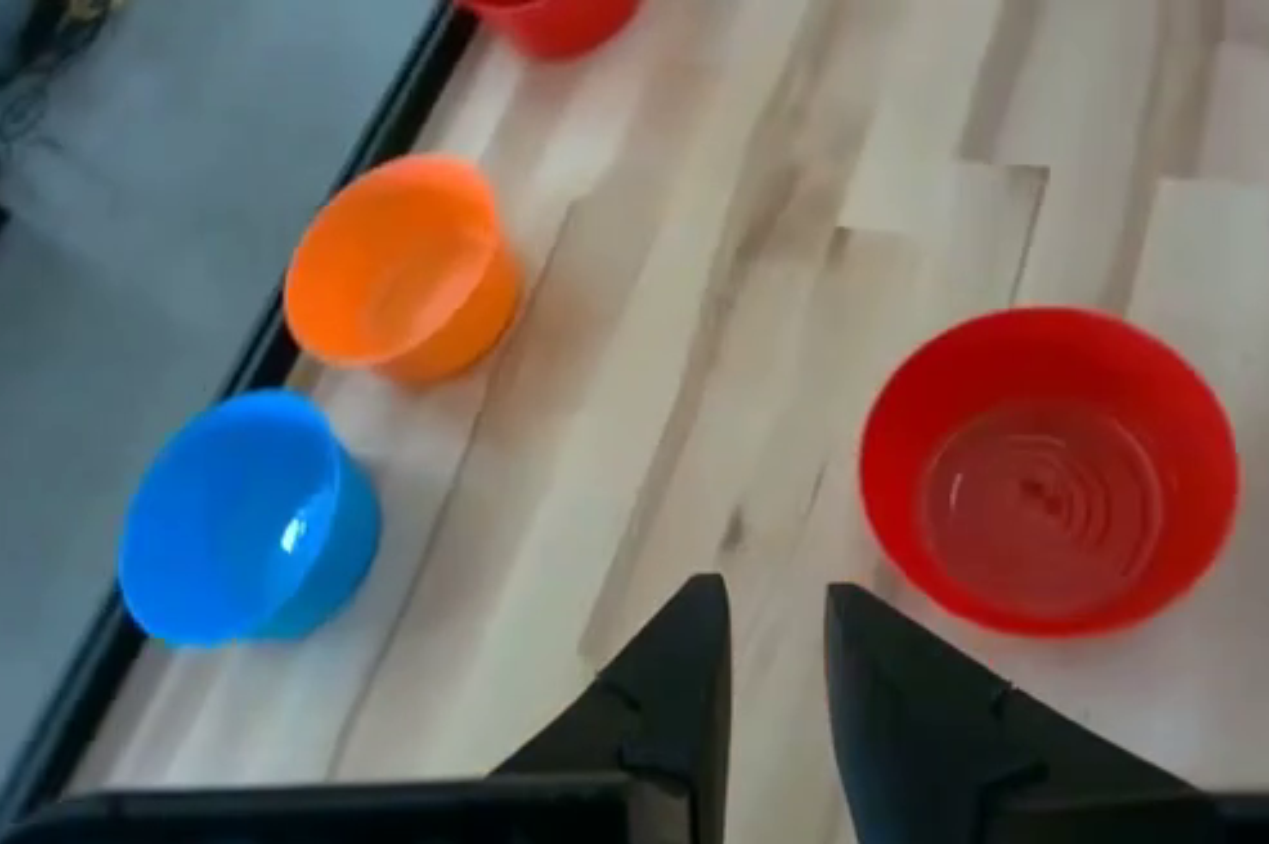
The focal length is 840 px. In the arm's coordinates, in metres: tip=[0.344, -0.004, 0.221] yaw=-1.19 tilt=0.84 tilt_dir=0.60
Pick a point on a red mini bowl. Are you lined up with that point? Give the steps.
Red mini bowl: at (1046, 441)
Spot straight below the gripper: (882, 788)
Offset right in the picture ~ 0.074 m
Offset up in the picture ~ 0.123 m
Picture right, in the arm's axes = (cos(yaw), sin(yaw)) = (cos(-1.19), sin(-1.19)) = (0.372, -0.928)
Picture up, in the arm's axes = (-sin(yaw), cos(yaw)) = (0.928, 0.372)
Move = offset right * picture right + offset up * picture up = 0.074 * (0.372, -0.928) + 0.123 * (0.928, 0.372) = (0.142, -0.023) m
Target = tip + move = (0.344, -0.004) + (0.142, -0.023) = (0.486, -0.027) m
Length of the move = sqrt(0.142**2 + (-0.023)**2) = 0.144 m
Lined up (within 0.02 m)? 0.144 >= 0.02, so no
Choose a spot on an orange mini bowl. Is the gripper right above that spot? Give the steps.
Orange mini bowl: at (400, 286)
Spot straight below the gripper: (882, 788)
Offset right in the picture ~ -0.232 m
Offset up in the picture ~ 0.259 m
Picture right, in the arm's axes = (cos(yaw), sin(yaw)) = (cos(-1.19), sin(-1.19)) = (0.372, -0.928)
Picture up, in the arm's axes = (-sin(yaw), cos(yaw)) = (0.928, 0.372)
Move = offset right * picture right + offset up * picture up = -0.232 * (0.372, -0.928) + 0.259 * (0.928, 0.372) = (0.154, 0.312) m
Target = tip + move = (0.344, -0.004) + (0.154, 0.312) = (0.498, 0.308) m
Length of the move = sqrt(0.154**2 + 0.312**2) = 0.348 m
Lined up (within 0.02 m)? 0.348 >= 0.02, so no
